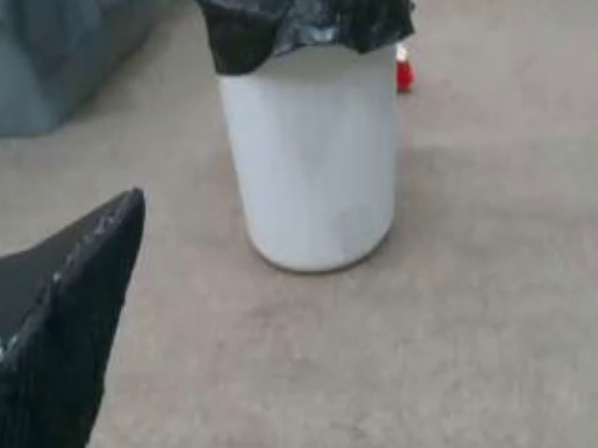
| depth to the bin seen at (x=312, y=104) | 0.643m |
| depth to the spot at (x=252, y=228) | 0.749m |
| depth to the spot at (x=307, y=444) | 0.534m |
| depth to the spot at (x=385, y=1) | 0.612m |
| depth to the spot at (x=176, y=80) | 1.244m |
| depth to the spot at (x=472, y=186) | 0.816m |
